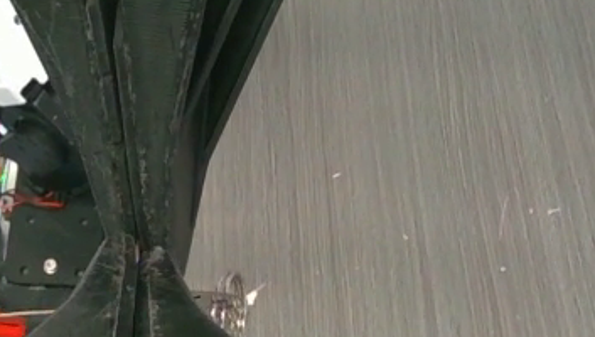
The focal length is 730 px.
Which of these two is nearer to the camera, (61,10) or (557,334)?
(61,10)

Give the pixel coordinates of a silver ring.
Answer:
(226, 299)

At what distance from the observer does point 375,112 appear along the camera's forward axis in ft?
2.03

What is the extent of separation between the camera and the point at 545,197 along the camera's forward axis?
0.61 meters

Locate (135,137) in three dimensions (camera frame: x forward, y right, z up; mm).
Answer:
(136, -31, 6)

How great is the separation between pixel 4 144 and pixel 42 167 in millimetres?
30

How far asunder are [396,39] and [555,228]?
198 millimetres

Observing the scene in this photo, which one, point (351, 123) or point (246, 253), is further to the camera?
point (351, 123)

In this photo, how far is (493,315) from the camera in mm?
559

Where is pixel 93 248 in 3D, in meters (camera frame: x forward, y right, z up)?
(0.517, -0.149, -0.059)

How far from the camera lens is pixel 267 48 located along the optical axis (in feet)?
2.07

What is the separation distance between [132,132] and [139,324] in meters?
0.05

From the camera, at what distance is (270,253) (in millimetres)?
549

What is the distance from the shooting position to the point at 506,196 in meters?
0.60

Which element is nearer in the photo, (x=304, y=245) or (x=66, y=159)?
(x=66, y=159)

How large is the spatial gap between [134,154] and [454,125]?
512 mm

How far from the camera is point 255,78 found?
61.5 cm

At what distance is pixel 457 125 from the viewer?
626 mm
